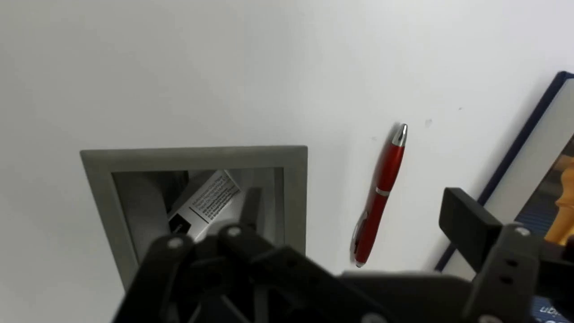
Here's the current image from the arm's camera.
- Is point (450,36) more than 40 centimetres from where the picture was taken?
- No.
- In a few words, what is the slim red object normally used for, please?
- Writing or drawing by hand.
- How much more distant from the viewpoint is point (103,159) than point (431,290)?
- Approximately 15.0 centimetres.
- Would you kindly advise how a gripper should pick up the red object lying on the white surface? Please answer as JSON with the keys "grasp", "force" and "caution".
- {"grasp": "close the jaws across the middle of the barrel", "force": "gentle but firm", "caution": "it may roll if nudged, so approach slowly from above"}
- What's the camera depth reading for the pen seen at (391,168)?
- Approximately 24.3 centimetres.
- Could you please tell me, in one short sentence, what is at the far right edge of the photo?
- It looks like a book with a dark blue cover edge.
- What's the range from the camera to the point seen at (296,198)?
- Approximately 26.3 centimetres.
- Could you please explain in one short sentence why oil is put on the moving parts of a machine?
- Oil reduces friction, so the parts move smoothly and wear out more slowly.
